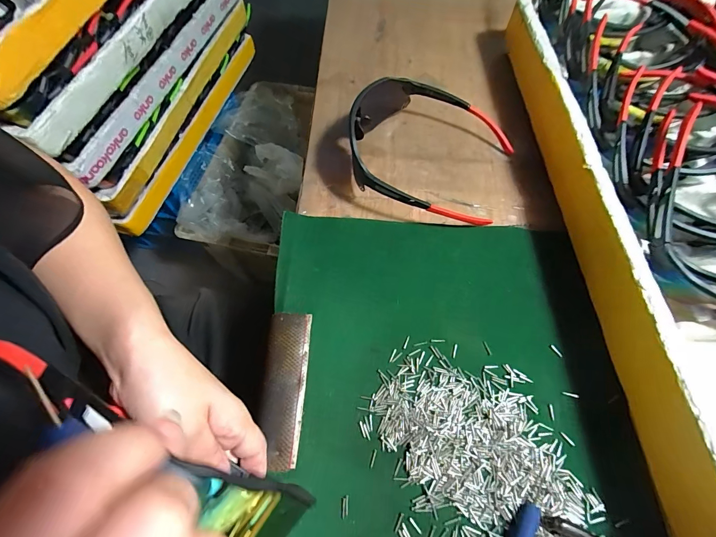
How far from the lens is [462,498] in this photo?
24.3cm

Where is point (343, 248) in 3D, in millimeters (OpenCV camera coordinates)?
(-14, -20, 336)

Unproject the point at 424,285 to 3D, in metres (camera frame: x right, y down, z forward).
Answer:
(0.063, 0.016, 0.321)

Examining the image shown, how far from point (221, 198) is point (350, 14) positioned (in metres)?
0.570

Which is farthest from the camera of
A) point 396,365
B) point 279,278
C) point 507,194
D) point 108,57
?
point 108,57

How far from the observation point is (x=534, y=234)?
347mm

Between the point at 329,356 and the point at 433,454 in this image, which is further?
the point at 329,356

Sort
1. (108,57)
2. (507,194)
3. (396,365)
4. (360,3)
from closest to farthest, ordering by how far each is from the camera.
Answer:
1. (396,365)
2. (507,194)
3. (360,3)
4. (108,57)

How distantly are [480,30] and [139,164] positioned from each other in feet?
2.215

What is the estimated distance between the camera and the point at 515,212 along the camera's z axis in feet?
1.180

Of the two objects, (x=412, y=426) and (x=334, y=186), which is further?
(x=334, y=186)

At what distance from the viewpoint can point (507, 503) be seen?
0.793ft

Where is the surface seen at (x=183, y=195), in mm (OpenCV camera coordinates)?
(-451, -189, 887)

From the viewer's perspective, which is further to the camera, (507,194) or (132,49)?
(132,49)

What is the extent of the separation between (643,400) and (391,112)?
375mm

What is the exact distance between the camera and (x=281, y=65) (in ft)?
4.813

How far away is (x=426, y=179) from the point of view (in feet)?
1.239

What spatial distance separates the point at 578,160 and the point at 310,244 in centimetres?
26.4

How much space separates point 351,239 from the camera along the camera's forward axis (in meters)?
0.342

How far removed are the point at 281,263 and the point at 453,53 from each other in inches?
15.43

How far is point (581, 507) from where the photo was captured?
24.1cm

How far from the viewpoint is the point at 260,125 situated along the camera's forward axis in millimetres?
1007

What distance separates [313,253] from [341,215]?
0.054 metres
